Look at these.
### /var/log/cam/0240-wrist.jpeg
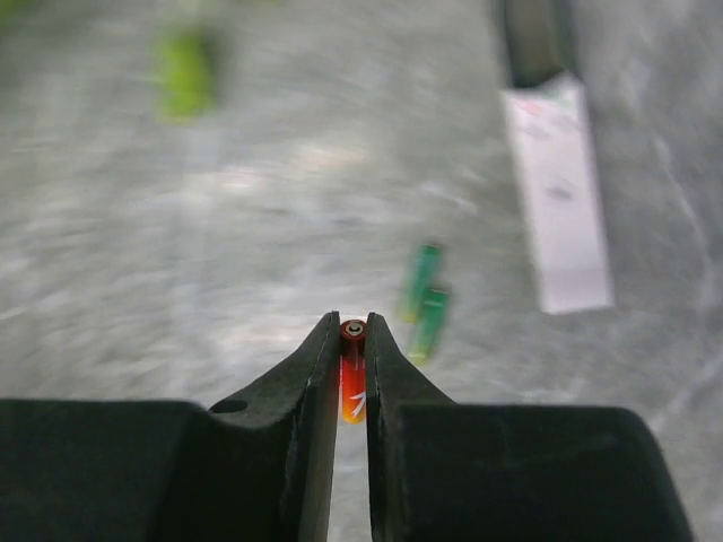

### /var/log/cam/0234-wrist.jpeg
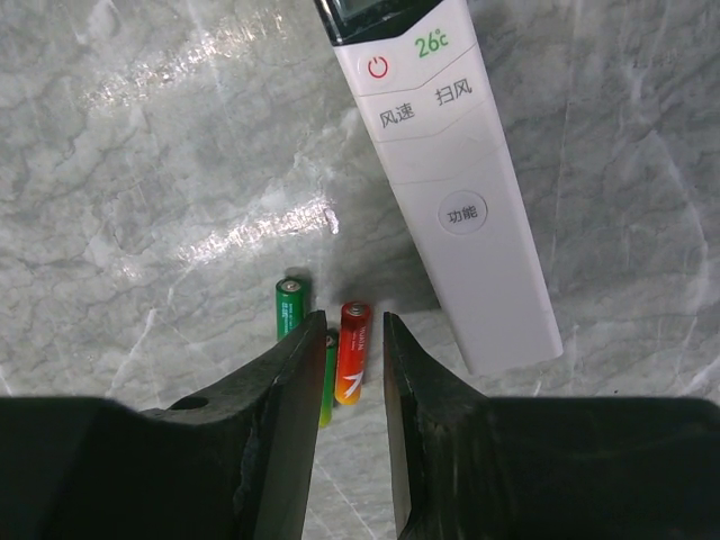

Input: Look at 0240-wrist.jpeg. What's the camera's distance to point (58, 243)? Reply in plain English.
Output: The z-distance from the camera to point (58, 243) is 11.7 inches.
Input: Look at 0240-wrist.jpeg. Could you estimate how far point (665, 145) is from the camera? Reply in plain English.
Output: Measured from the camera, point (665, 145) is 7.9 inches away.
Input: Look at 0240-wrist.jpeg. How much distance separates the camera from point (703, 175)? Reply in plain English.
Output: Point (703, 175) appears at a camera distance of 7.9 inches.
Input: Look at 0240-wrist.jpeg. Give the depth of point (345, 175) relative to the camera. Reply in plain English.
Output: Seen from the camera, point (345, 175) lies at a depth of 9.4 inches.
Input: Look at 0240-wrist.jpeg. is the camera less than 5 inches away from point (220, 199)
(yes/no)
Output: No
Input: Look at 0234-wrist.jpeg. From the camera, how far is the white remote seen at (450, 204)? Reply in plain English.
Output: From the look of it, the white remote seen at (450, 204) is 4.3 inches from the camera.
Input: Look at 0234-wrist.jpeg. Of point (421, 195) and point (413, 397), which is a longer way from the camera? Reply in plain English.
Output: Of point (421, 195) and point (413, 397), the one sitting further away is point (421, 195).
